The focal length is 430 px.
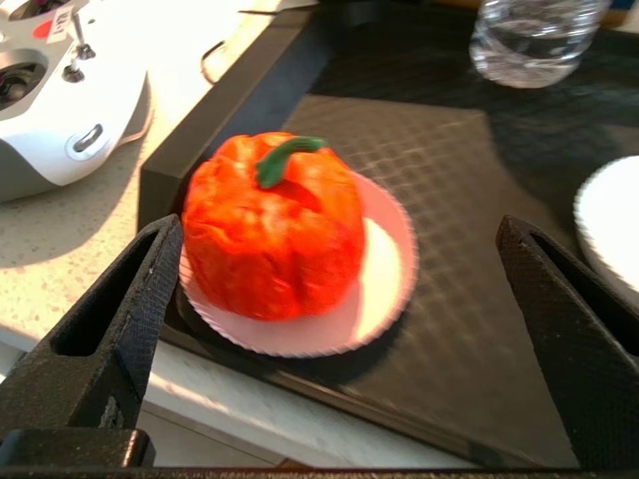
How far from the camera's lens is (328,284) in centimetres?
16.3

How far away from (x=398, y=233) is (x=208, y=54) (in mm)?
235

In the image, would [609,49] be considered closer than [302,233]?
No

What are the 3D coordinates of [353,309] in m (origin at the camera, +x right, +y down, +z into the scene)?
(0.014, 0.029, 0.181)

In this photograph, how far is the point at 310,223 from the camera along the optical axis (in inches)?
6.04

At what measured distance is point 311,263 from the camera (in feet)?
0.506

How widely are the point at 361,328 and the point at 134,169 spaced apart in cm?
16.2

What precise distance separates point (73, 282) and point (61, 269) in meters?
0.011

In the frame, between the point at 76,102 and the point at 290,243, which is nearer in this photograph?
the point at 290,243

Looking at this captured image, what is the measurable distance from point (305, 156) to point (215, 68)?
200 millimetres

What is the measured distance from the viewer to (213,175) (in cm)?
16.8

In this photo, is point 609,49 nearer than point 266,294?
No

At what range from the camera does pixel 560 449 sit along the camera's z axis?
160mm

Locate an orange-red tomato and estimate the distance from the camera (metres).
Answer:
(273, 225), 0.150 metres

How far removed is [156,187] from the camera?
204mm

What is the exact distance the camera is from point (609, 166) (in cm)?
22.6

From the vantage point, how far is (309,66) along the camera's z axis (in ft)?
0.945

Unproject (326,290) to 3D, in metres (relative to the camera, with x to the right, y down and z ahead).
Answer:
(0.002, 0.019, 0.164)
